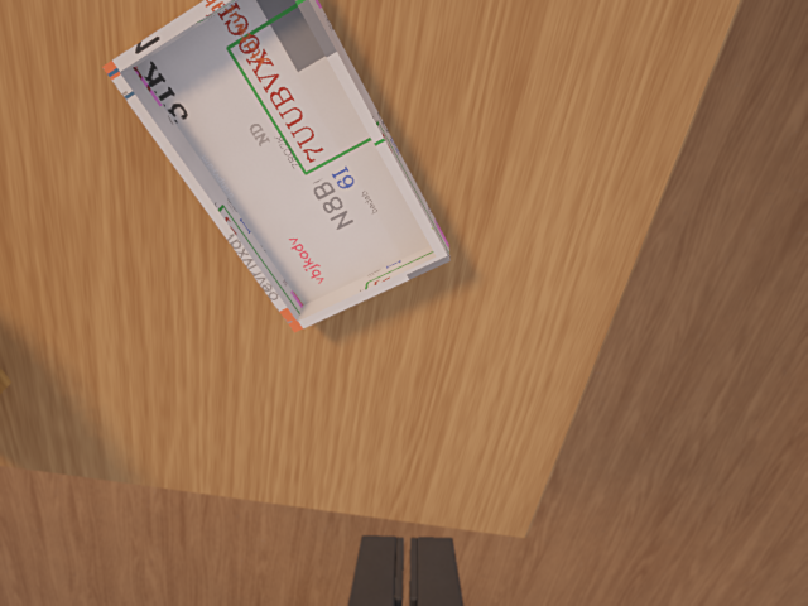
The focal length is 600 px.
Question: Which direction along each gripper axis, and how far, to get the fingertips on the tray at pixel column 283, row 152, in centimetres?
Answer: Left: 5.2 cm; up: 4.6 cm; forward: 15.3 cm

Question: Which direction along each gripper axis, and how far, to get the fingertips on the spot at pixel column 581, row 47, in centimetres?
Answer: Right: 6.2 cm; up: 8.5 cm; forward: 15.5 cm

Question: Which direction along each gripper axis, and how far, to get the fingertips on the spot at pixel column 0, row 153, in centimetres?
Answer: Left: 17.0 cm; up: 4.4 cm; forward: 15.6 cm

